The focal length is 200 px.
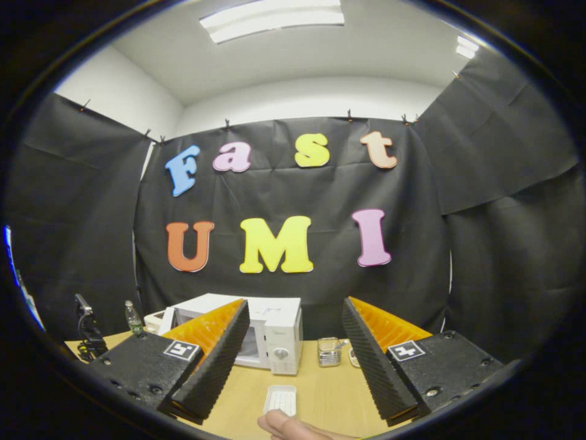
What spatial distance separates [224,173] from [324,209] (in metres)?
0.630

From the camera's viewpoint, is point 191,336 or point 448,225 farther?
point 448,225

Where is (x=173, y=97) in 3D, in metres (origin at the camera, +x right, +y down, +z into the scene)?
(-1.478, -1.739, 1.610)

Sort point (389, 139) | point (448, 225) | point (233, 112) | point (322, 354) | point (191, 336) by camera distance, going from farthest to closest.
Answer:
point (233, 112) > point (389, 139) > point (448, 225) > point (322, 354) > point (191, 336)

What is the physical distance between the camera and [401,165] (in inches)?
36.97

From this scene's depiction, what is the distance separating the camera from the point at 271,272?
93.9 cm

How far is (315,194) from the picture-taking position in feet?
3.375

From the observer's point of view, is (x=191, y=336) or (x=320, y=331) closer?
(x=191, y=336)

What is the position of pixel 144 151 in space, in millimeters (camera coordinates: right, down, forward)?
(-1104, -585, 1060)

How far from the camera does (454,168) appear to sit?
0.680 meters

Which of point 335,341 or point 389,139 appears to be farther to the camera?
point 389,139

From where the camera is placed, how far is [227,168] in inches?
42.87

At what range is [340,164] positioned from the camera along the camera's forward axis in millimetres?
1045

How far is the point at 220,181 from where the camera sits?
1079mm

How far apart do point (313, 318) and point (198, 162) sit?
1.227m

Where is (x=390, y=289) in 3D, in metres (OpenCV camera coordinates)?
(0.489, 0.394, 0.836)

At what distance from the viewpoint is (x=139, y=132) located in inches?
39.68

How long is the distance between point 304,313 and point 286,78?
2.406 meters

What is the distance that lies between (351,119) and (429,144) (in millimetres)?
536

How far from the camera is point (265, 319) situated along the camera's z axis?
49.6 centimetres

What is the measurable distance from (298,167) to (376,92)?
1.267 metres

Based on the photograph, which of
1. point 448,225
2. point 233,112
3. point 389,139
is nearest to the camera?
point 448,225

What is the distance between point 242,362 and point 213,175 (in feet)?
3.575
